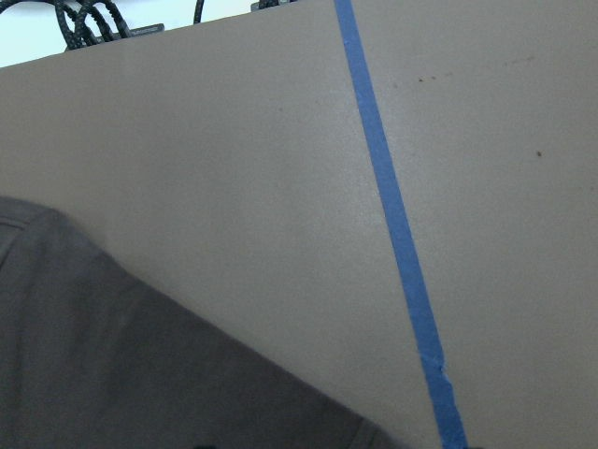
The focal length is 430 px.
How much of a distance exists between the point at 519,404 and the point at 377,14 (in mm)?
223

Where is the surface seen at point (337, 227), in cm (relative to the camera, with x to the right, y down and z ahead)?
(1.9, 0.2, 21.4)

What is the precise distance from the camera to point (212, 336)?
20.0 centimetres

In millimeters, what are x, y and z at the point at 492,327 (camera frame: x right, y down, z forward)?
(84, 46, 188)

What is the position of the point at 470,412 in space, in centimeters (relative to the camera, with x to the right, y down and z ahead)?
(7.0, 7.8, 17.6)

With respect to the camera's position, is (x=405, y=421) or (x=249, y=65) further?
(x=249, y=65)

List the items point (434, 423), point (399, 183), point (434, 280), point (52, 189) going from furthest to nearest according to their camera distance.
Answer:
1. point (52, 189)
2. point (399, 183)
3. point (434, 280)
4. point (434, 423)

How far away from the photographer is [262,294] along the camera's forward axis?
0.205m

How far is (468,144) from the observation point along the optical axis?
22.3 cm

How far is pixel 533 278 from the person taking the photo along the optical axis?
194 mm

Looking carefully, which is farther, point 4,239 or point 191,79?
point 191,79

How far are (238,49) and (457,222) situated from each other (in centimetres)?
16.5

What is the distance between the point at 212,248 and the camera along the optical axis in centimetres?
21.7

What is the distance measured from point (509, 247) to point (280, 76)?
0.155 metres

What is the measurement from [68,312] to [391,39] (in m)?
0.230

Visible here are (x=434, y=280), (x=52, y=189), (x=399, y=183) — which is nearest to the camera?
(x=434, y=280)

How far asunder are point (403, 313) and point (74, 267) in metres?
0.164

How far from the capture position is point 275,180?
0.228m

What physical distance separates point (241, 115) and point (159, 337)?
127mm

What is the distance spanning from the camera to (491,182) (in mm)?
214

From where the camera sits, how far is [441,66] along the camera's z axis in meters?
0.243

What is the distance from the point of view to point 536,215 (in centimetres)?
20.5

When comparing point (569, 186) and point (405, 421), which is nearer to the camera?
point (405, 421)
